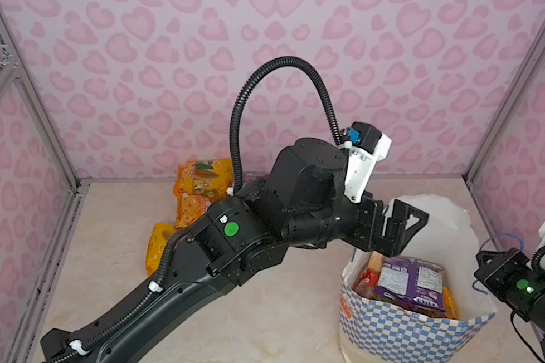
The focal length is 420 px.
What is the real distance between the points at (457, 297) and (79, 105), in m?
0.991
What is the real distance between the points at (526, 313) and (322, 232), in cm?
30.8
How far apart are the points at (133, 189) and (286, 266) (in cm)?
50.5
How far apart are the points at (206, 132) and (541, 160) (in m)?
0.835
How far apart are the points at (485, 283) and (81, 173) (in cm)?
108.8
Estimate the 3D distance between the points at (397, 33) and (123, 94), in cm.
67.0
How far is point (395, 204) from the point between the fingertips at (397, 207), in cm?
9.4
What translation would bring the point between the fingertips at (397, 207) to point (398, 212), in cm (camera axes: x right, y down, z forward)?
-3.1, 0.7, -9.1
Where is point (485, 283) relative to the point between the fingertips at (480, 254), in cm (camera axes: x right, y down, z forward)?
-4.8, 3.1, -9.9
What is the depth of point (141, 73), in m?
1.002
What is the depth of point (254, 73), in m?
0.408
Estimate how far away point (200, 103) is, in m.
1.071
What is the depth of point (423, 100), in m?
1.075
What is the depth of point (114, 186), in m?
1.225
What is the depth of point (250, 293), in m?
0.996
